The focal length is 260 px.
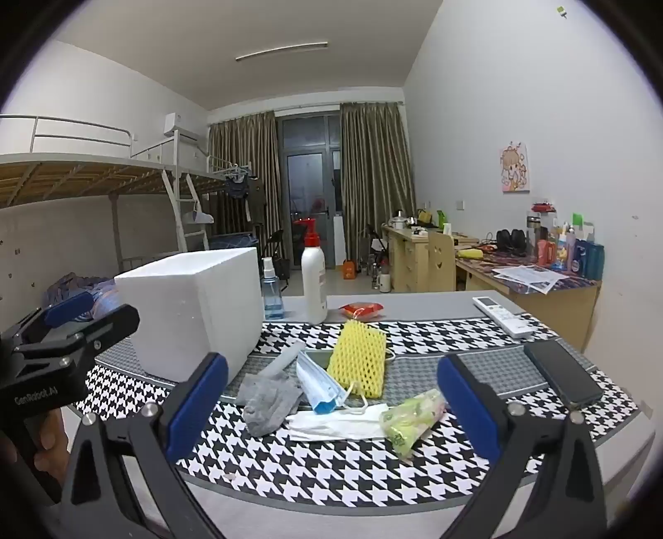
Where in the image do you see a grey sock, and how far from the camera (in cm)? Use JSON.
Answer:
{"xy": [269, 398], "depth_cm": 25.0}

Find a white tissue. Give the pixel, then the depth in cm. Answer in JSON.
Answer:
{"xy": [336, 425], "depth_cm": 22.6}

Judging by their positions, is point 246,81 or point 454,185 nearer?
point 454,185

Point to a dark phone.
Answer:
[562, 379]

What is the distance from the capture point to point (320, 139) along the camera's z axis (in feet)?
12.253

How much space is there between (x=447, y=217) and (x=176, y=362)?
273.6 cm

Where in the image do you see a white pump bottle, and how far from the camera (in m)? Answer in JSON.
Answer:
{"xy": [314, 278], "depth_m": 0.468}

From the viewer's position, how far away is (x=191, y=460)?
17.8 cm

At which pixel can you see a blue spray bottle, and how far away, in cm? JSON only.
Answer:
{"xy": [272, 290], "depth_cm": 51.7}

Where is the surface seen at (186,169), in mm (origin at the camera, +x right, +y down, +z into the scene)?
(-1345, -1041, 1891)

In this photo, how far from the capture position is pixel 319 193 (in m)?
3.974

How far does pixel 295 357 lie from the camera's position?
374mm

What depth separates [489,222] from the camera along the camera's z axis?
1.592 m

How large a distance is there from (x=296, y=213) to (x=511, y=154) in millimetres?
3410

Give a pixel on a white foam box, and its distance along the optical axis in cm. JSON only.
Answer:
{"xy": [199, 307], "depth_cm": 25.9}

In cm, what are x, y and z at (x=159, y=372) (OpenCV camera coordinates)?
(-25.8, 13.4, 29.9)

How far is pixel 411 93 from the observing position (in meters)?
2.876

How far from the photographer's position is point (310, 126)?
3677mm

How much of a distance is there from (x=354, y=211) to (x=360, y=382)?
375.8 centimetres

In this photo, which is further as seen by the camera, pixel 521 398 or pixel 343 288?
pixel 343 288

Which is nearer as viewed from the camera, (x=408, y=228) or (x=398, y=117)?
(x=408, y=228)

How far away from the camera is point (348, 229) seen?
153.30 inches

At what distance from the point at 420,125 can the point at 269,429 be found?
3.707 metres
